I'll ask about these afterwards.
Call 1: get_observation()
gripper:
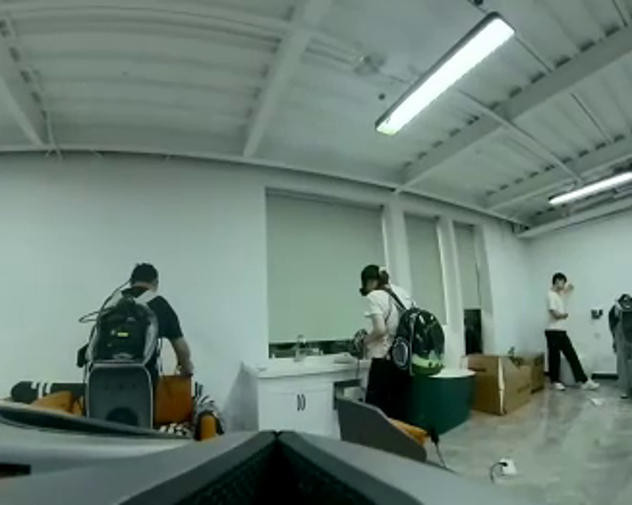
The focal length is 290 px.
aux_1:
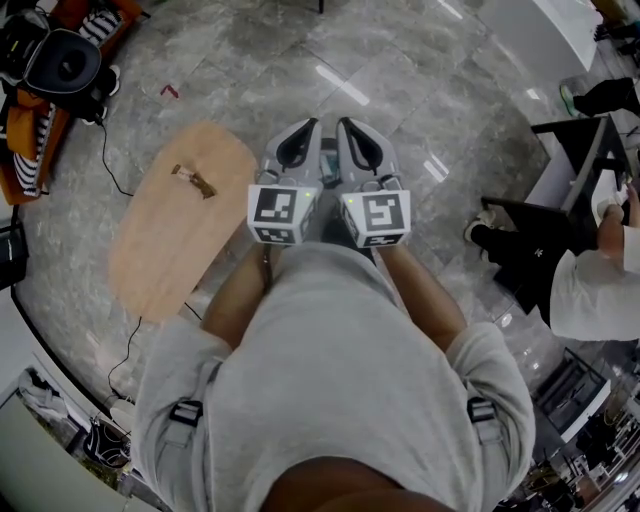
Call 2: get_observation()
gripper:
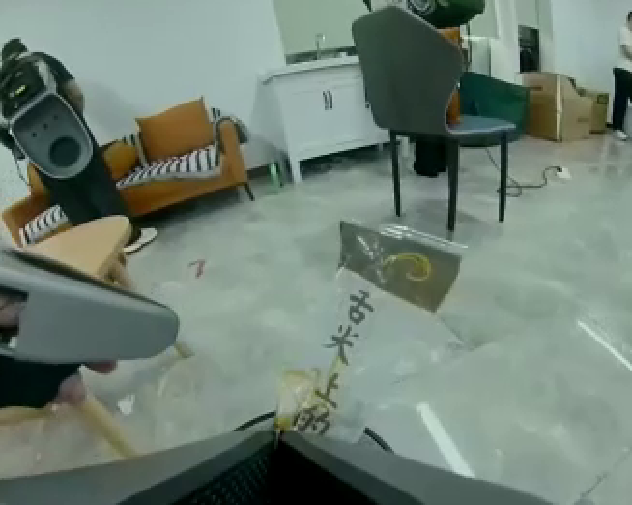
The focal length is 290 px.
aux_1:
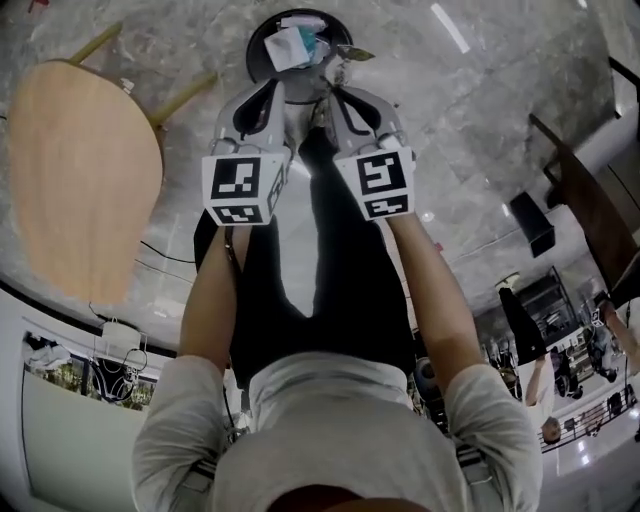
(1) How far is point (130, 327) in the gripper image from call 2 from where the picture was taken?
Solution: 0.11 metres
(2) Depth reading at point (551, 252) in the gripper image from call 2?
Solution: 0.95 metres
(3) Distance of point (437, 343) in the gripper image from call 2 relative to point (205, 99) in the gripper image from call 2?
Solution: 2.28 metres
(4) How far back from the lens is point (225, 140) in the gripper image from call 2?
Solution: 1.64 metres
